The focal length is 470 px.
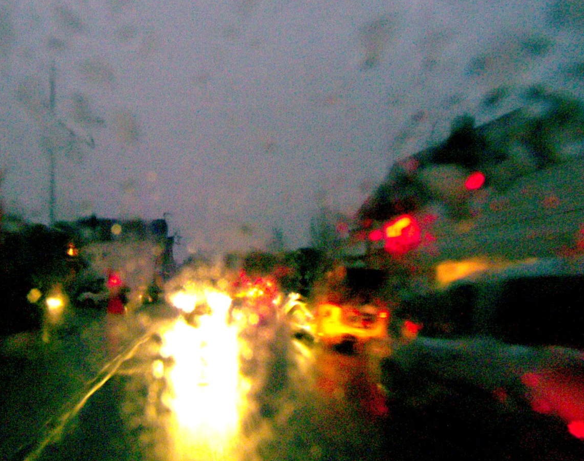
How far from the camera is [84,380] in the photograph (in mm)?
7531

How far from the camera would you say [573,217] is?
14.0m

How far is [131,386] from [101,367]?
1799 mm

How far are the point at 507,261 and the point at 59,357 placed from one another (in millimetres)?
12656

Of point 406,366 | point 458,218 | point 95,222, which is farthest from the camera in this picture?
point 95,222

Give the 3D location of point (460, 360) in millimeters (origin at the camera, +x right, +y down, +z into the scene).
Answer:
(1453, 1201, 4672)

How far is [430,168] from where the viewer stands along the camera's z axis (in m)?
34.0

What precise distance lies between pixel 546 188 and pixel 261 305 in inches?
1414

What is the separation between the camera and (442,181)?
30.2m

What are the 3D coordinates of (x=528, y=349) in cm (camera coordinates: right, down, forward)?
(186, 101, 439)

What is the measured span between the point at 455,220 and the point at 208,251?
124 ft

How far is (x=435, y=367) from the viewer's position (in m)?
4.96

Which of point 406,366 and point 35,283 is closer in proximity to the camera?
point 406,366

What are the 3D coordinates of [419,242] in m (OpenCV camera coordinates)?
(5.35, 0.65, 23.39)

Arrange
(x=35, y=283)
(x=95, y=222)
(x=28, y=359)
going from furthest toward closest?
(x=95, y=222), (x=35, y=283), (x=28, y=359)

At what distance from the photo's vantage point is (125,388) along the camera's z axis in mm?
7259

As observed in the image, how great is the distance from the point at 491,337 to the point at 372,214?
32.7 metres

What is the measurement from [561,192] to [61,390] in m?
13.9

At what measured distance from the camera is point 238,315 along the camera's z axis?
25.4 metres

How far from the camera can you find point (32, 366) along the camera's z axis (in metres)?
8.43

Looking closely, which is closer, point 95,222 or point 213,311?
point 213,311

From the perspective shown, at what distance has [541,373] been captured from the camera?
12.6ft

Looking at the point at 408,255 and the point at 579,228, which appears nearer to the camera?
the point at 579,228
